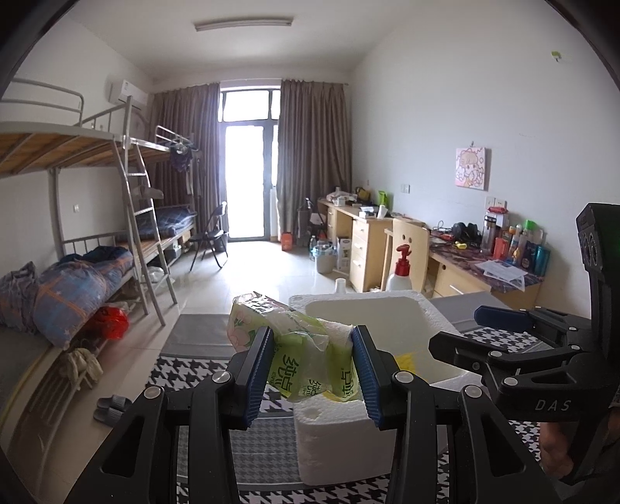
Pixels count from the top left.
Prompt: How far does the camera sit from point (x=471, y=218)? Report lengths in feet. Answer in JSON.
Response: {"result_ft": 4.5}

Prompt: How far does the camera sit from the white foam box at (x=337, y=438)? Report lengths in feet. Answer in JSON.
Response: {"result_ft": 0.5}

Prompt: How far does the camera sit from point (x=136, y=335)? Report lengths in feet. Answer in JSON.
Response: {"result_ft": 4.7}

